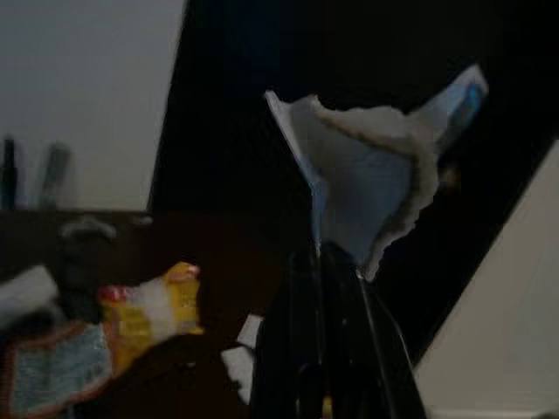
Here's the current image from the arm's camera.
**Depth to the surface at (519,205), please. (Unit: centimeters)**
Maybe 90.0 centimeters.

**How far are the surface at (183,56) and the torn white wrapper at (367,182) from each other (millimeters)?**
They're about 705 millimeters apart.

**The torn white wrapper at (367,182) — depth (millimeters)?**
That's 124 millimeters.

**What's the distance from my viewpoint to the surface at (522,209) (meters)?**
I'd estimate 0.895 meters.

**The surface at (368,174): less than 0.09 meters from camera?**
nope

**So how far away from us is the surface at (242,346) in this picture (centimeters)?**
39.3 centimeters.

